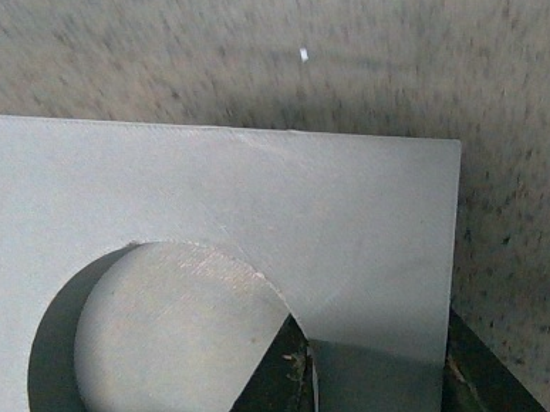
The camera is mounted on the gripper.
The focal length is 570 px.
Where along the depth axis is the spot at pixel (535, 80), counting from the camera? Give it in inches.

7.6 inches or so.

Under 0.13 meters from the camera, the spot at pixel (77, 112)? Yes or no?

No

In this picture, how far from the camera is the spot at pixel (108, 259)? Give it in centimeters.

It's about 9.9 centimeters away.

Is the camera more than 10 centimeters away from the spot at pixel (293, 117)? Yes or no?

Yes

